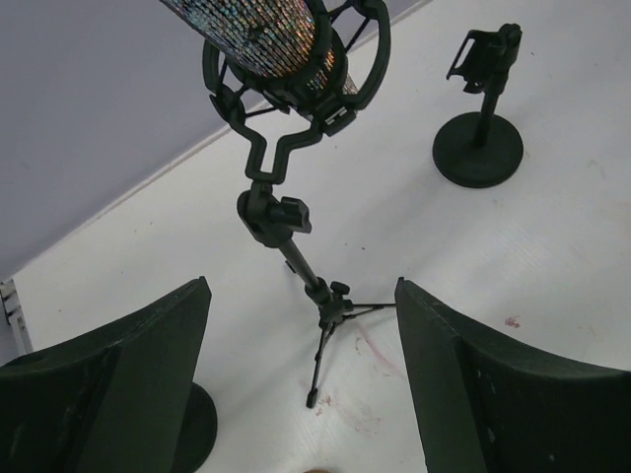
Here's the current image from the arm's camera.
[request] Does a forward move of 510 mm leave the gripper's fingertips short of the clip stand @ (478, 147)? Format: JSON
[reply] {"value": false}
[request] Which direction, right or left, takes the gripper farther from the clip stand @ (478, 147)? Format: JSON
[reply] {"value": "left"}
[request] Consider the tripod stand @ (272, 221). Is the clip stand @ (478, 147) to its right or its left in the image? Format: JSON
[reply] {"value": "right"}
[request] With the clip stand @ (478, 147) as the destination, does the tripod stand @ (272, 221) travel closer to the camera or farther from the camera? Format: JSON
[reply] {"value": "farther"}
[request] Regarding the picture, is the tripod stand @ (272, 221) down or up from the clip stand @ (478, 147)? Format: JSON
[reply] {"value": "down"}
